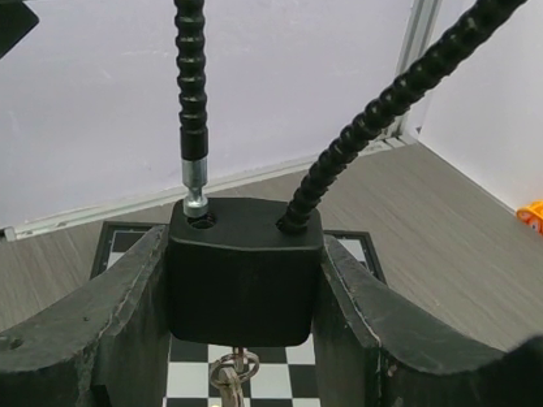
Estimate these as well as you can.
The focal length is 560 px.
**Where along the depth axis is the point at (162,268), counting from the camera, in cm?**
12.5 cm from the camera.

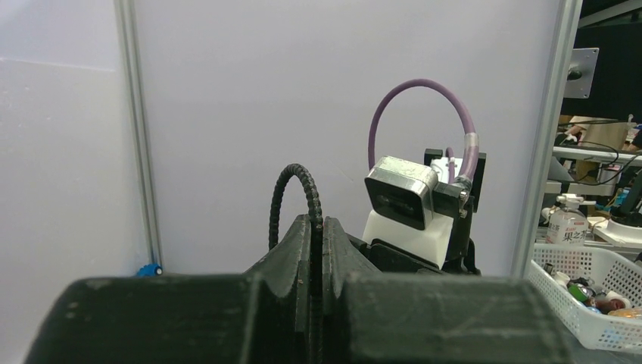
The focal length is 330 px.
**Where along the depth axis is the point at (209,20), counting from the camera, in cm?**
80.9 cm from the camera.

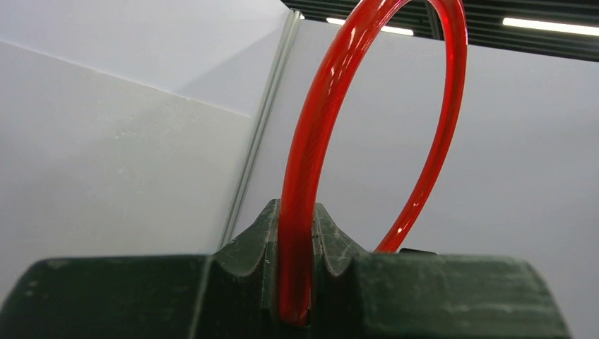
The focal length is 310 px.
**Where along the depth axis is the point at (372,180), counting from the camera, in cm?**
84.8 cm from the camera.

